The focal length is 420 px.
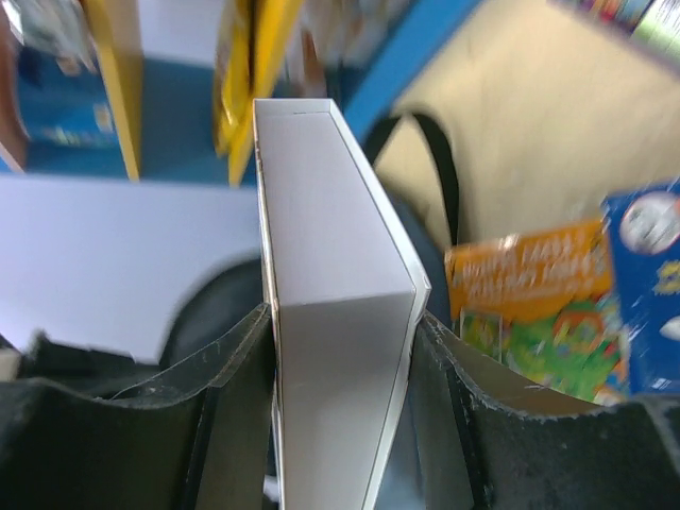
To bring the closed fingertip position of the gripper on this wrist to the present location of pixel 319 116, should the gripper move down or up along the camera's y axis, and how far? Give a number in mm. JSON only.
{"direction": "up", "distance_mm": 83}

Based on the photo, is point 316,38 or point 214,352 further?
point 316,38

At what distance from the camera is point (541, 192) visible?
0.862ft

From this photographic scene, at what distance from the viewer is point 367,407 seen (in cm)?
13.8

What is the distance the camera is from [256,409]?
0.100 m

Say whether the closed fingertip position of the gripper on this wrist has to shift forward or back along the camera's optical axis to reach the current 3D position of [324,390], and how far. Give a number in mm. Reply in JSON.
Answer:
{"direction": "back", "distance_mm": 21}

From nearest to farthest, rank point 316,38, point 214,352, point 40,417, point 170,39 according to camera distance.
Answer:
point 40,417
point 214,352
point 316,38
point 170,39

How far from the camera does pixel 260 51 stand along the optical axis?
387 millimetres

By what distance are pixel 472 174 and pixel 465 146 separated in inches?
1.01

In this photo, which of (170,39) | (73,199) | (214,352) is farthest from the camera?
(73,199)

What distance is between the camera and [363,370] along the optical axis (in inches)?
4.99

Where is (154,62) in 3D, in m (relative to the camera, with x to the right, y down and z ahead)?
(-0.284, -0.292, 0.605)

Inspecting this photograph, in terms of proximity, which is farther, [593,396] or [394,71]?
[394,71]

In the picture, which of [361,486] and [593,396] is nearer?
[361,486]

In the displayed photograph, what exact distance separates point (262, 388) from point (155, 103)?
1.996 feet

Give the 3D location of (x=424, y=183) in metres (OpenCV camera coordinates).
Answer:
(0.070, -0.073, 0.388)

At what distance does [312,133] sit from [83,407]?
150mm

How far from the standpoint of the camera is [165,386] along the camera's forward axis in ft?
0.245

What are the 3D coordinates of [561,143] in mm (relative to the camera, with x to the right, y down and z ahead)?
(128, -71, 248)

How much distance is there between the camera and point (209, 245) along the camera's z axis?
2.897 ft

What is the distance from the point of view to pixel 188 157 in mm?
600

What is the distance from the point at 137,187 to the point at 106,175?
30.7cm

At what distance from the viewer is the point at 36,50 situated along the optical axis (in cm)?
44.4

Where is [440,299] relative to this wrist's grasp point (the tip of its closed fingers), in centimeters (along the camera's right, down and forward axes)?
(7.3, 1.1, 17.8)

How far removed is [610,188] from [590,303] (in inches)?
2.49

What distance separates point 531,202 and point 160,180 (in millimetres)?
497

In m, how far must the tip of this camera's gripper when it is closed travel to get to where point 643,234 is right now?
0.134
